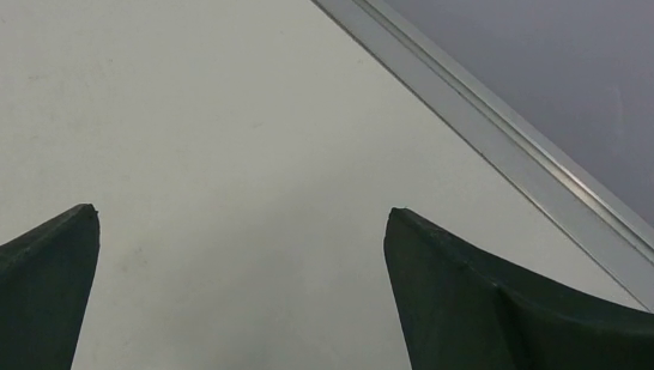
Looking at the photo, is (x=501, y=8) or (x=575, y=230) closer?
(x=575, y=230)

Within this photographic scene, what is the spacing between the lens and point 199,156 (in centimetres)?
27.4

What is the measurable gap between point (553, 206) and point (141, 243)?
0.215 meters

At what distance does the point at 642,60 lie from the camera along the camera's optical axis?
10.95 inches

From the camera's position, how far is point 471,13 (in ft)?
1.131

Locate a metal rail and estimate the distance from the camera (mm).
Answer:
(467, 93), 338 mm

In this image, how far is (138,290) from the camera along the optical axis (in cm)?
23.3

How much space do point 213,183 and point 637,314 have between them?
0.212m

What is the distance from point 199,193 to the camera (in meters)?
0.263

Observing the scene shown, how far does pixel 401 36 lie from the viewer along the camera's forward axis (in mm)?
360

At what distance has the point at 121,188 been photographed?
0.259 meters

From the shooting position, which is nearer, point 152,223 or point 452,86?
point 152,223

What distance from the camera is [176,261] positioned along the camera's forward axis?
0.796ft

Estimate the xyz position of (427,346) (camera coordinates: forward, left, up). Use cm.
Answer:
(12.4, -2.2, -3.6)

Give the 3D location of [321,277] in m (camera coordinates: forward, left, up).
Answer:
(0.247, 0.003, -0.043)

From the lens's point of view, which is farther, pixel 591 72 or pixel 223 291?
pixel 591 72

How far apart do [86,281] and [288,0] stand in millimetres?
263

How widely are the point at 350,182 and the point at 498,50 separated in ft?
0.472
